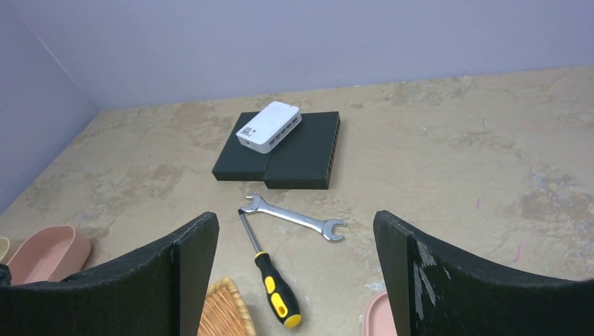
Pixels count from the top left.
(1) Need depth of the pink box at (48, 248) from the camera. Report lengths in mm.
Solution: 518mm
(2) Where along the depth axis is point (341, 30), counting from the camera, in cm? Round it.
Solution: 57cm
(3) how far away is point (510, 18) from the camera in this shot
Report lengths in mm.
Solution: 499mm
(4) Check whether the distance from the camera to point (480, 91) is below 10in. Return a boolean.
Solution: False
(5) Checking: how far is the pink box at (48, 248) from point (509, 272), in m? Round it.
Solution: 0.65m
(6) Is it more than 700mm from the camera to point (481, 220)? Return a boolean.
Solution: False
